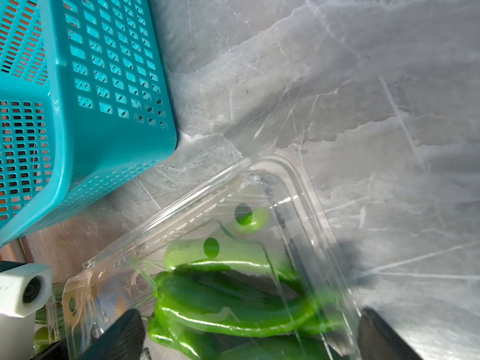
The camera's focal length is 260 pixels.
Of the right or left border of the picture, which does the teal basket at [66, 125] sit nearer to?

Left.

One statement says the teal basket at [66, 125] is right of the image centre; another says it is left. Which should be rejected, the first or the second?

The first.

